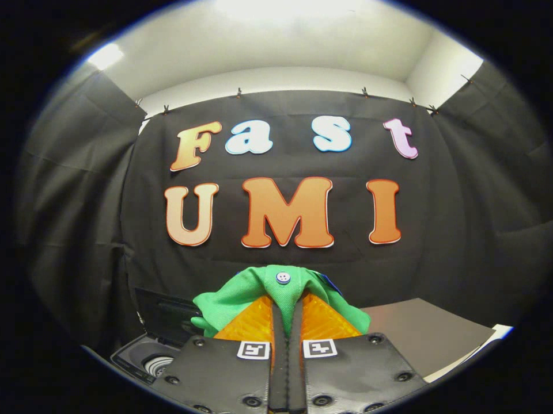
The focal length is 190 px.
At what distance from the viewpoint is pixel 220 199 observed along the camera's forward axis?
0.752m

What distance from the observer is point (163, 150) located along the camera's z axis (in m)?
0.891

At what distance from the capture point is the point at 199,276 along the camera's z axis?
705mm

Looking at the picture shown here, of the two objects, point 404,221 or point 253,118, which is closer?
point 404,221

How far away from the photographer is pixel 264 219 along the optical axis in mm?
703

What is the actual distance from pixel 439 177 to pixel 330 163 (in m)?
0.583

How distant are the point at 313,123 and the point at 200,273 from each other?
0.935 meters

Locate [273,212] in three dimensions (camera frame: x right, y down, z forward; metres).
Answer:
(-0.012, 0.024, 0.702)

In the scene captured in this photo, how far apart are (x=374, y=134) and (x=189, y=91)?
1385 mm

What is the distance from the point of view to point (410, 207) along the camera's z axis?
2.066 feet

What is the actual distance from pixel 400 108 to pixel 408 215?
76.1 centimetres

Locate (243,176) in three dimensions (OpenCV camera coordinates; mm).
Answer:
(-138, -149, 766)

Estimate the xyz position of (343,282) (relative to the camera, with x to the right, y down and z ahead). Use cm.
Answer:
(24.7, 32.5, 61.3)

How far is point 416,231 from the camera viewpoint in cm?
60.3

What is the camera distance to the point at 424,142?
68.8 centimetres

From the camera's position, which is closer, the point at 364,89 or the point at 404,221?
the point at 404,221

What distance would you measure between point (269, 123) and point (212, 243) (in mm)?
687

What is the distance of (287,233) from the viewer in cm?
68.0

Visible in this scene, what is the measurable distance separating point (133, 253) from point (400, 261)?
1236 millimetres

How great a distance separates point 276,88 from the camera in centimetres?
95.1
